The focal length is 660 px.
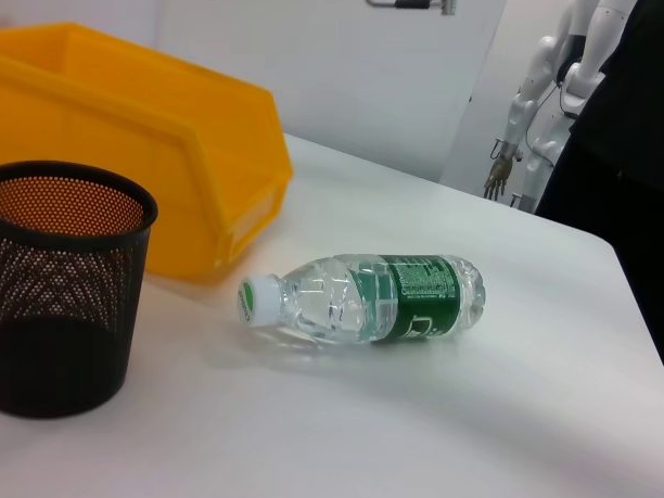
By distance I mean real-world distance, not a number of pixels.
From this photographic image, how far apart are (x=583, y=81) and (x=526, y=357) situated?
1482 mm

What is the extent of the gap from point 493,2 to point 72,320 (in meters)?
0.63

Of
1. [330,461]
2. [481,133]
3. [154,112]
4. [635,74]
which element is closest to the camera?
[330,461]

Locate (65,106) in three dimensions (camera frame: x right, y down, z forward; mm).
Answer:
(-168, -90, 419)

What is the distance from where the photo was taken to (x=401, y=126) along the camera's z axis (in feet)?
2.74

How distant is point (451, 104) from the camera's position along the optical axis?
81.6 cm

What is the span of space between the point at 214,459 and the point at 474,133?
2.33 metres

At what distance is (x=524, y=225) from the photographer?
2.534 feet

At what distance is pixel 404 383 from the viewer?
0.43 metres

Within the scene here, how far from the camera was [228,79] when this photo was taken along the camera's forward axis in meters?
0.52

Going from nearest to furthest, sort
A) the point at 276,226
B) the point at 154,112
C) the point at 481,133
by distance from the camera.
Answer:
the point at 154,112
the point at 276,226
the point at 481,133

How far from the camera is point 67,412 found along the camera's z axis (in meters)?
0.33

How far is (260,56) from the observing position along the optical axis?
0.83 m

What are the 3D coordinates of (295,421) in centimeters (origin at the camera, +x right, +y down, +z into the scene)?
(-2.0, 9.7, 37.2)

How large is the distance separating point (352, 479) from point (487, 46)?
59.1cm

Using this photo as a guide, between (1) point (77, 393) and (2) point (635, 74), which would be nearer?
(1) point (77, 393)

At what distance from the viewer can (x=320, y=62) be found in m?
0.82

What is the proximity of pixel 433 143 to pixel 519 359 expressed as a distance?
1.322ft

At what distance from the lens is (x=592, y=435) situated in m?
0.44

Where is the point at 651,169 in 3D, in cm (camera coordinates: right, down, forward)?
(49.7, -12.4, 104.3)

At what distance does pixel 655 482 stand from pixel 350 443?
0.20 metres

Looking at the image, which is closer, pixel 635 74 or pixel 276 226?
pixel 276 226

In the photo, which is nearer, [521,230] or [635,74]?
[521,230]
